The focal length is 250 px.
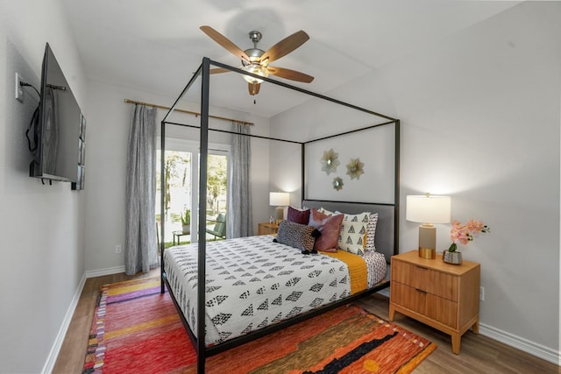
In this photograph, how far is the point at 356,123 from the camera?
3.44 meters

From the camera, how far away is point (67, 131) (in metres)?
1.72

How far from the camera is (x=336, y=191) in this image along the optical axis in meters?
3.72

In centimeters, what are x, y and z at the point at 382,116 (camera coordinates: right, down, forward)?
(113, -79, 277)

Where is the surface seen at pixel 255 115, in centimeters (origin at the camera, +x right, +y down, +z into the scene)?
(-52, -149, 514)

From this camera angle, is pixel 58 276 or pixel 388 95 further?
pixel 388 95

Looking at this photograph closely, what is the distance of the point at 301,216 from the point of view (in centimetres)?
332

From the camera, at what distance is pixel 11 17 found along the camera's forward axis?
1.22 meters

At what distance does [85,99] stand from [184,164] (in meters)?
1.59

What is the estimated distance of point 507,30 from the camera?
2.15 m

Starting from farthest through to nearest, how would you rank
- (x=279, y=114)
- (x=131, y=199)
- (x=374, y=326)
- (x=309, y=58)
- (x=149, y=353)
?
(x=279, y=114) → (x=131, y=199) → (x=309, y=58) → (x=374, y=326) → (x=149, y=353)

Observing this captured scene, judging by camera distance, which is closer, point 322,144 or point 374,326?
point 374,326

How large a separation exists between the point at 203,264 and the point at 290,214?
1964mm

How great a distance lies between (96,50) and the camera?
2.84 meters

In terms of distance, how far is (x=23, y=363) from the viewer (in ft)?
4.41

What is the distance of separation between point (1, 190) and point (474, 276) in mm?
3194

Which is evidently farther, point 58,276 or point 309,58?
point 309,58

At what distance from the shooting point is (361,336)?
216 cm

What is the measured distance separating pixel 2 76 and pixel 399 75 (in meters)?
3.32

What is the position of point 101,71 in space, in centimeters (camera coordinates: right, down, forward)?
(-239, -154, 332)

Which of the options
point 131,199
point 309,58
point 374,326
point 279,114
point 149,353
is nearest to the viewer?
point 149,353

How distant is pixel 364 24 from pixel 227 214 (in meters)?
3.67

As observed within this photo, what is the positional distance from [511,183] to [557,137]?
1.45 feet
